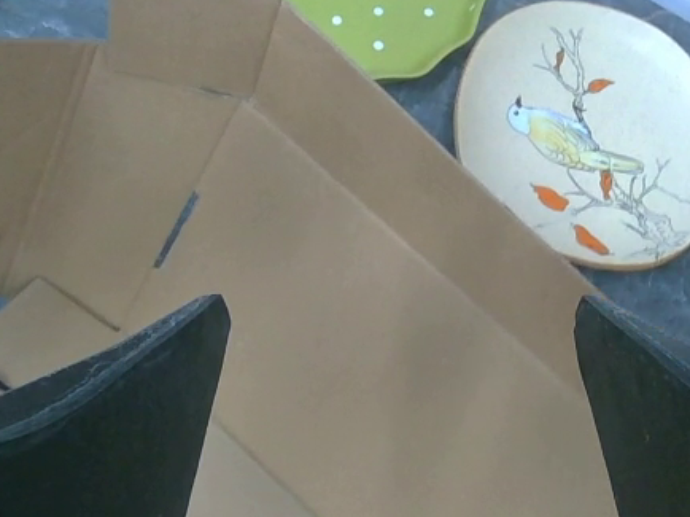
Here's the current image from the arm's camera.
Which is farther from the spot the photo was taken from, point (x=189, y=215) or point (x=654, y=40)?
point (x=654, y=40)
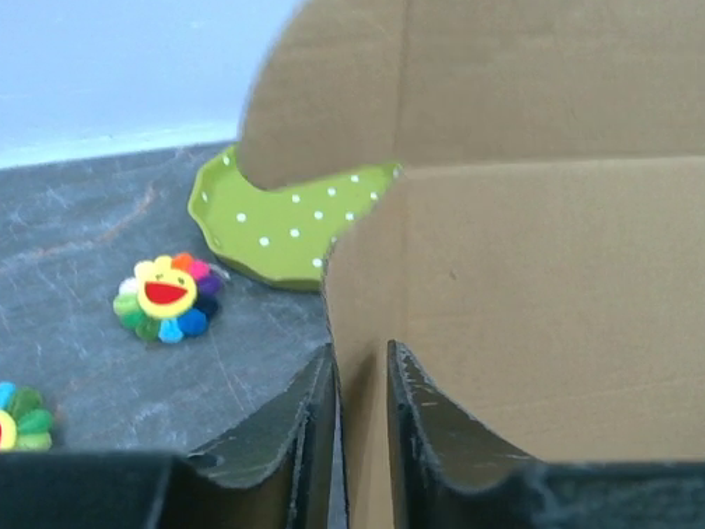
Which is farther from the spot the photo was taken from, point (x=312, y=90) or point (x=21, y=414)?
point (x=21, y=414)
